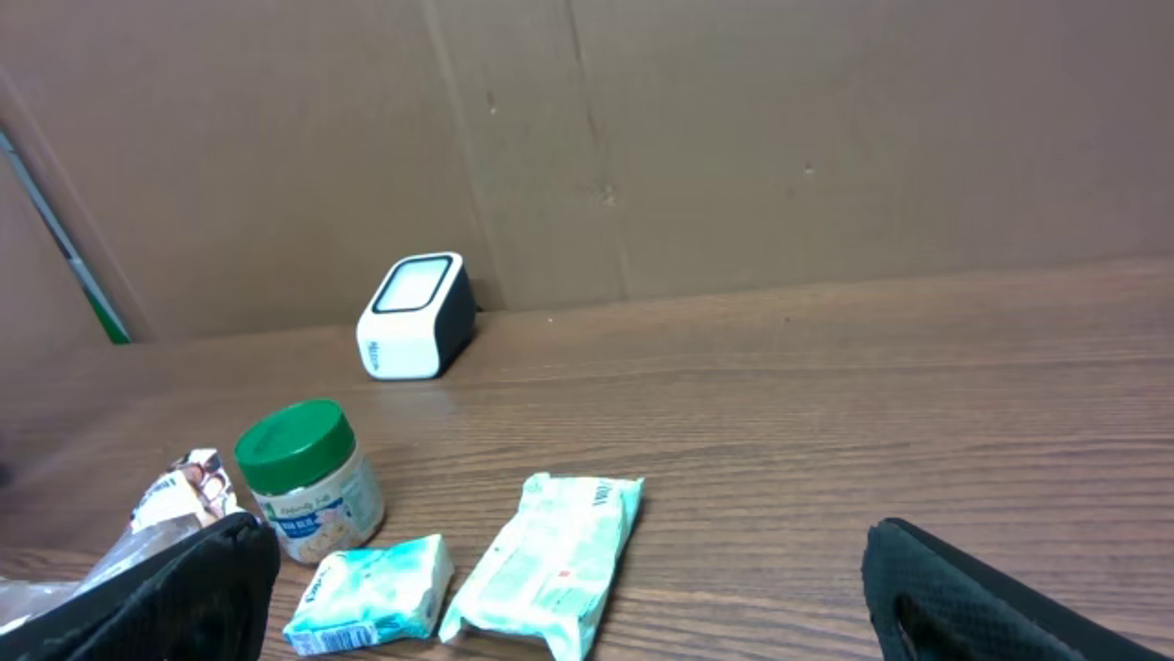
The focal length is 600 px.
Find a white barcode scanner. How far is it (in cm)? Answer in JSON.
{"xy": [413, 318], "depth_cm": 56.7}
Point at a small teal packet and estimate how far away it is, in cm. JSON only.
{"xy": [371, 592], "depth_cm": 30.4}
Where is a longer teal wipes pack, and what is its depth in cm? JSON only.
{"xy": [553, 555], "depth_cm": 31.3}
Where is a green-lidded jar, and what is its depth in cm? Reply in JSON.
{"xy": [307, 481], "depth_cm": 34.8}
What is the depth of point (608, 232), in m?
0.629
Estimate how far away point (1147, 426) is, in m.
0.337
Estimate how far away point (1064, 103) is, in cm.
47.4
